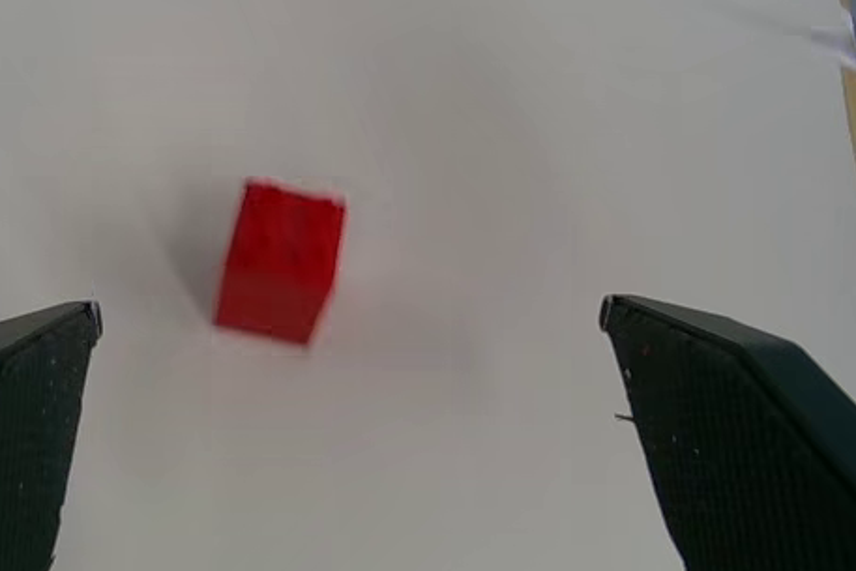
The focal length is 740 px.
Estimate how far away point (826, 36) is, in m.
0.403
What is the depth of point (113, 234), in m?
0.243
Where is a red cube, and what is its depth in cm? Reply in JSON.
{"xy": [280, 270], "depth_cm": 20.4}
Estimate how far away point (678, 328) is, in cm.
8.6
